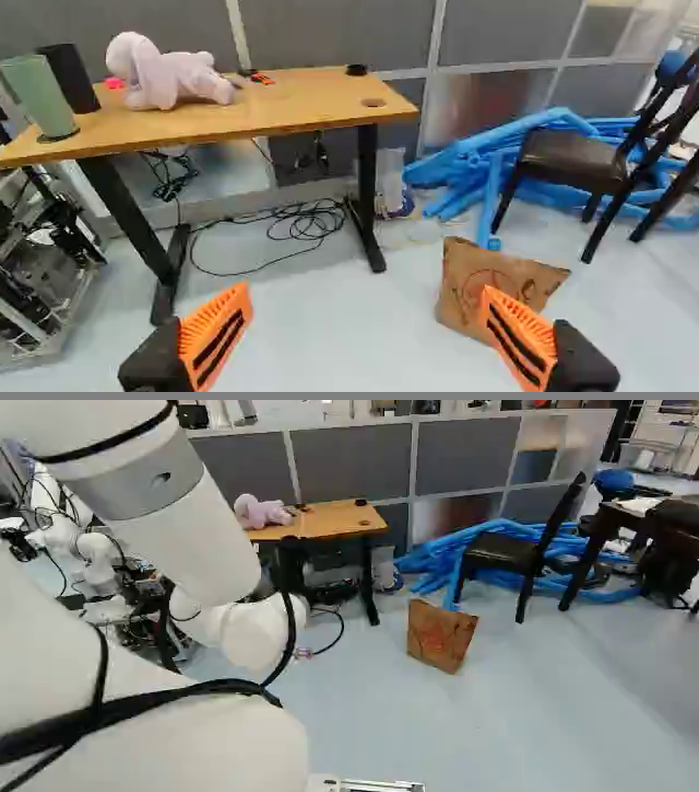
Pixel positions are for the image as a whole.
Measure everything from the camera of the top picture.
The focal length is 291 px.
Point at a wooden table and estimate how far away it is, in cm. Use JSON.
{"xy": [292, 111], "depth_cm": 83.1}
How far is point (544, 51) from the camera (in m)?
1.57
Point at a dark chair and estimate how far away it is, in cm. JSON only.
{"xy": [572, 160], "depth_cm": 121.9}
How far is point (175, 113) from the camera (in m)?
0.82
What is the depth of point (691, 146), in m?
2.08
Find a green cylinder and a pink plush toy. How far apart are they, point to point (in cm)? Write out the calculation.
Green cylinder: at (39, 95), depth ≈ 65.8 cm
Pink plush toy: at (165, 78), depth ≈ 76.0 cm
Gap in the image plane ≈ 25.5 cm
Depth gap = 76.0 - 65.8 = 10.2 cm
Straight-line distance = √(gap in the image plane² + depth gap²) = √(25.5² + 10.2²) = 27.5 cm
